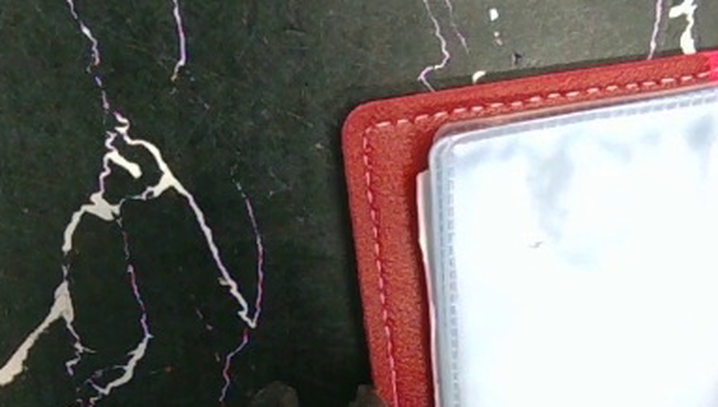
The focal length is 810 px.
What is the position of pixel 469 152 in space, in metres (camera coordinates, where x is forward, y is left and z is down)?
(0.128, -0.017, -0.007)

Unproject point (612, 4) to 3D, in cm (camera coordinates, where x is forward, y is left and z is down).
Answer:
(12.8, -3.8, -3.0)

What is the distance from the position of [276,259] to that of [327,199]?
13 mm

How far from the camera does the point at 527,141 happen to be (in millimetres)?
128

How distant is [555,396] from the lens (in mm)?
139

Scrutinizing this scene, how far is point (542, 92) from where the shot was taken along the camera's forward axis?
0.426 ft

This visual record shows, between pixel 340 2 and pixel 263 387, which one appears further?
pixel 263 387

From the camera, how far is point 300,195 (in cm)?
13.3

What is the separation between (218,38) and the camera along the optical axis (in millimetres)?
124

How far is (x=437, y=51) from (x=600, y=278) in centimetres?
4.5

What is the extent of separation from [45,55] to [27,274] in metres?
0.037

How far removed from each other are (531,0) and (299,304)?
6.1 cm

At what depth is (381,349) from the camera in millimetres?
141

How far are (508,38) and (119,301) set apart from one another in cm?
7.7

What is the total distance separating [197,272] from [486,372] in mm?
52

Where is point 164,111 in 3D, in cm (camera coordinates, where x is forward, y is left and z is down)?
(12.7, 3.0, -1.4)

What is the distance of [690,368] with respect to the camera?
0.454 feet

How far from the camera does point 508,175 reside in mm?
129

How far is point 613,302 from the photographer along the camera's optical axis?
0.135 m
